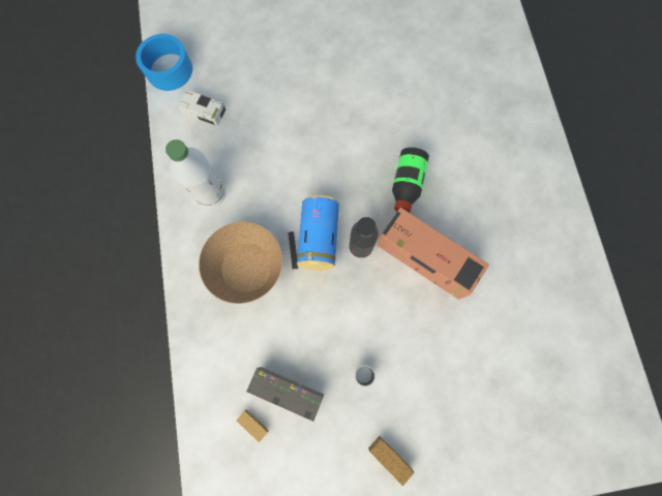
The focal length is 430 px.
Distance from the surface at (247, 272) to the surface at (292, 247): 91 millimeters
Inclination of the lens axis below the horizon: 77°
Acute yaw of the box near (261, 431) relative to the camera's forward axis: 48°
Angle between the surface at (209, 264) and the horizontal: 63°
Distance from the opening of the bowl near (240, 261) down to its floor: 51 millimeters
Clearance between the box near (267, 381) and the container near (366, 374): 57 millimeters
